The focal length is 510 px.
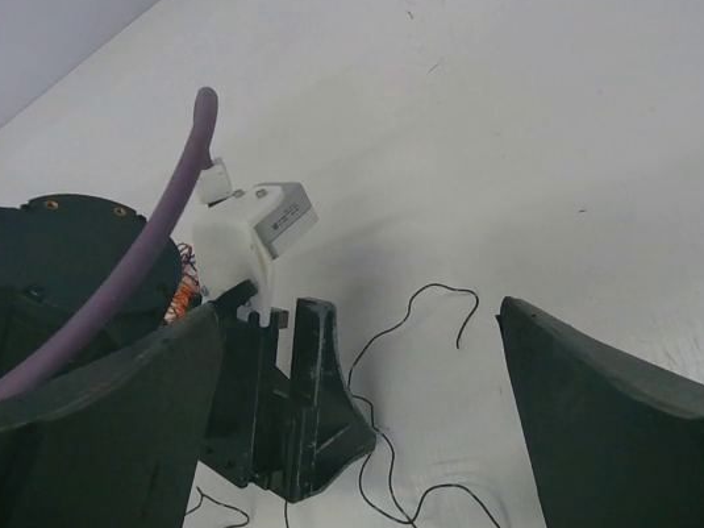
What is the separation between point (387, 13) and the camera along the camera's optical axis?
45.2 cm

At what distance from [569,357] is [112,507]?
0.284ft

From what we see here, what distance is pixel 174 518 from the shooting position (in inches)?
4.48

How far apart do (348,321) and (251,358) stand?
0.477 ft

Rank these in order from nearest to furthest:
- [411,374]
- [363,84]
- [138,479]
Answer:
[138,479] → [411,374] → [363,84]

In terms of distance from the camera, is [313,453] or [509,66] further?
[509,66]

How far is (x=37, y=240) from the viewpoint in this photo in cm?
16.7

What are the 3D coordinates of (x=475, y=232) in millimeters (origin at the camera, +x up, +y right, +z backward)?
(21, 84, -344)

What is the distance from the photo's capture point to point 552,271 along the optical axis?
309mm

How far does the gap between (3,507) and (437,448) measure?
0.932ft

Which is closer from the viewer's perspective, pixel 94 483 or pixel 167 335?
pixel 94 483

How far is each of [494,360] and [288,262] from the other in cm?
18.9

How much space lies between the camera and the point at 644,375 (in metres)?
0.088

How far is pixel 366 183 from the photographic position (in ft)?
1.334

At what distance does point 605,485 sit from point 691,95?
0.295m

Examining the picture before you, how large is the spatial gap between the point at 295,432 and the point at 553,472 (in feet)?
0.532

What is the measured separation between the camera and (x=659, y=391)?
8.0 centimetres

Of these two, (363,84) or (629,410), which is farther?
(363,84)

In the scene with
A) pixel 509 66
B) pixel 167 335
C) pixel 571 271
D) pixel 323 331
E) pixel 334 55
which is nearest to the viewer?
pixel 167 335

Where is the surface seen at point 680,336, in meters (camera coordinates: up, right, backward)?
(-0.038, 0.172, -0.263)

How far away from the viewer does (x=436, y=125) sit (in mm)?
387

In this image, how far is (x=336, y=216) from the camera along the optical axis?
414mm

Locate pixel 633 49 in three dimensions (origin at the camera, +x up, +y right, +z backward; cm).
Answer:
(13.9, 18.2, -32.1)
